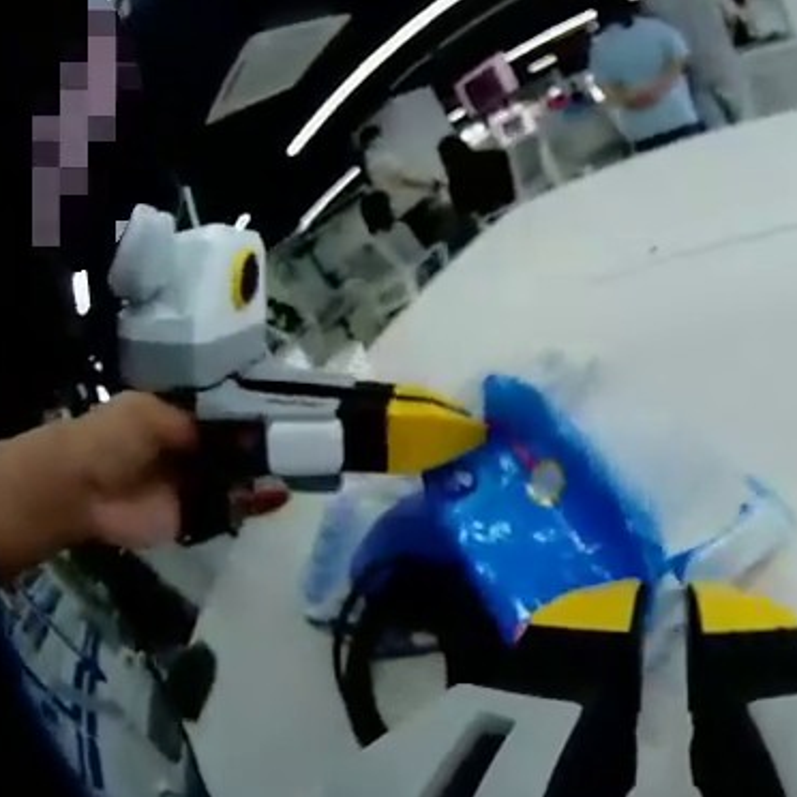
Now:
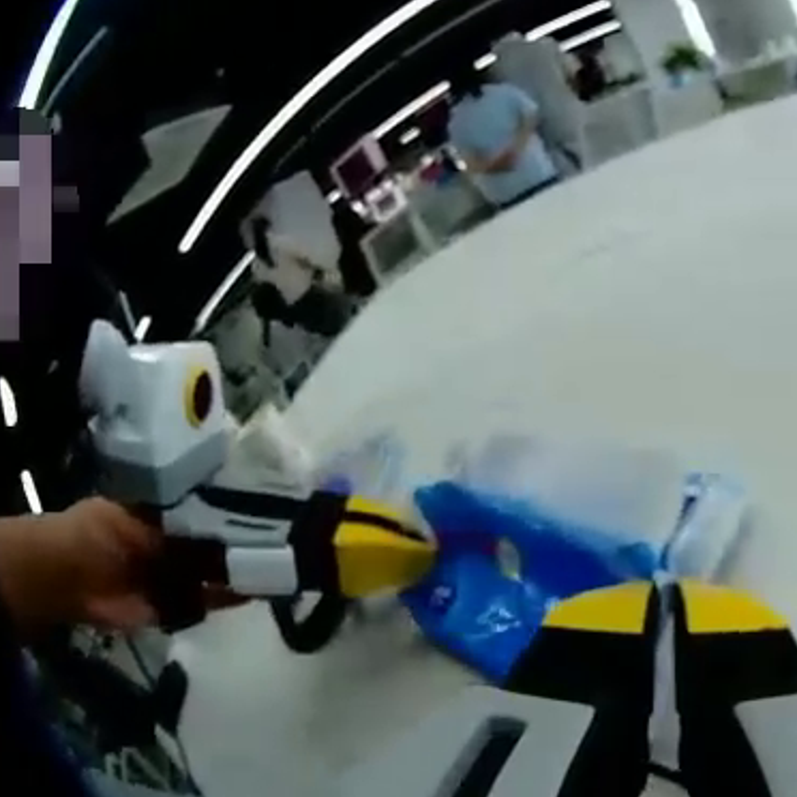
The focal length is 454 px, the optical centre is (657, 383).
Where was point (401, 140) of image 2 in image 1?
[532, 67]
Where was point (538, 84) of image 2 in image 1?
[693, 23]
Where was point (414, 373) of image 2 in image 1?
[574, 340]
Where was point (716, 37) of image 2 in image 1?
out of view
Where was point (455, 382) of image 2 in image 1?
[657, 378]
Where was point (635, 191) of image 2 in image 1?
out of view
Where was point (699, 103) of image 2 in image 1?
out of view
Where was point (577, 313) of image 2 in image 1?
out of view
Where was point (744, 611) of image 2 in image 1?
on the gripper
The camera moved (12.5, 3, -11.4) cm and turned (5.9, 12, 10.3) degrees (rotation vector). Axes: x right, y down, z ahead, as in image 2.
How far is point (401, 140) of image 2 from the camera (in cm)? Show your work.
Same point in image 1: (532, 67)
Lens distortion: too large to triangulate
Depth ~ 430.7 cm
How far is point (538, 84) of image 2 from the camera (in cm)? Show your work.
Same point in image 1: (693, 23)
Lens distortion: too large to triangulate
Depth ~ 207.6 cm
